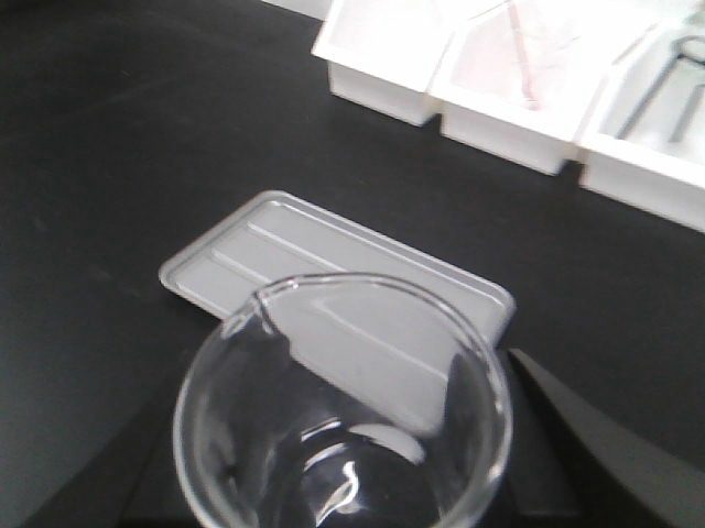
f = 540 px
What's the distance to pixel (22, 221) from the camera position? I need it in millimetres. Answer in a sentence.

From where the picture was taken, pixel (22, 221) is about 472 mm away.

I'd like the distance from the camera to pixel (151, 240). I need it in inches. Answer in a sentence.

Along the camera's viewing axis, pixel (151, 240) is 18 in out.

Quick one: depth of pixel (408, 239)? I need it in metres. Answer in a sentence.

Pixel (408, 239) is at a depth of 0.47 m.

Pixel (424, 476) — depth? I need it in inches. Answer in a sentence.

Pixel (424, 476) appears at a camera distance of 4 in.

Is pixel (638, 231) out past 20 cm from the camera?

Yes

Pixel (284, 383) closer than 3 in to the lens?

No

